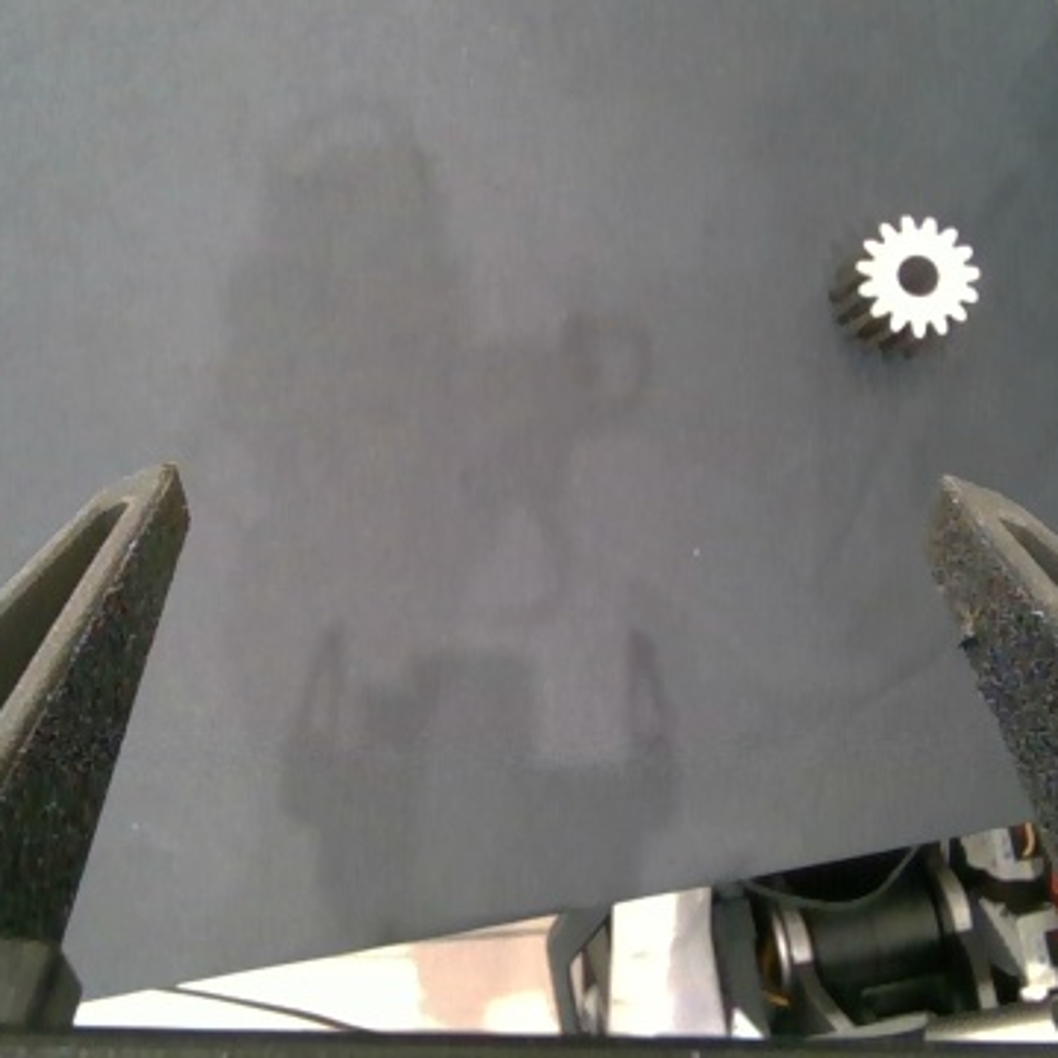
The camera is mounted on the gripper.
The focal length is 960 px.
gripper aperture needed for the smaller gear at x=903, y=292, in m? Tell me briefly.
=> Measured across, the smaller gear at x=903, y=292 comes to 0.046 m.
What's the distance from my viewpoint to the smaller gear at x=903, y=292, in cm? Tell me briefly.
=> The estimated depth of the smaller gear at x=903, y=292 from the camera is 34.2 cm.
